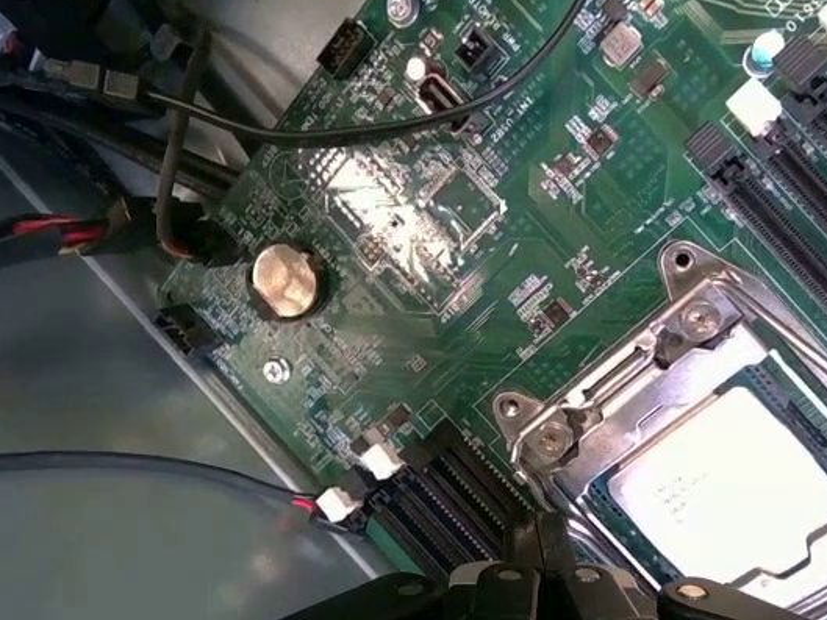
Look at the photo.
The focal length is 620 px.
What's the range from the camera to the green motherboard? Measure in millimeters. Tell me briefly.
Somewhere near 154 mm.
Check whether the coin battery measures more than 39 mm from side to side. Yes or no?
no
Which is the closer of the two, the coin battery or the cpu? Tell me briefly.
Should be the cpu.
